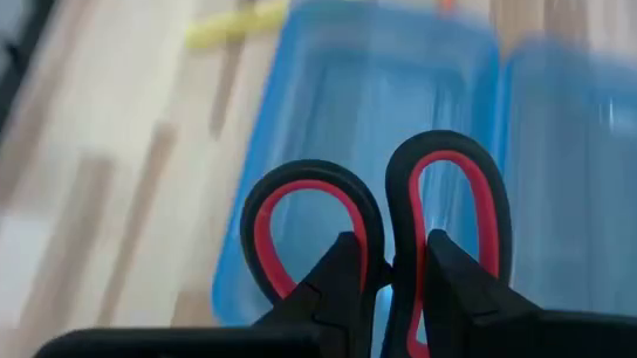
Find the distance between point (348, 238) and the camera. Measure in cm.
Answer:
9.9 cm
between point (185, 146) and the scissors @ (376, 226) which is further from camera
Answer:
point (185, 146)
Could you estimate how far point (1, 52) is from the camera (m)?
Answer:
0.291 m
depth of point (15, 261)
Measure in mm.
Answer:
244 mm
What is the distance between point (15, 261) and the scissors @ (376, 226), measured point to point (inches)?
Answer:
10.0 in
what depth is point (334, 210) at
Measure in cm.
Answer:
25.0 cm
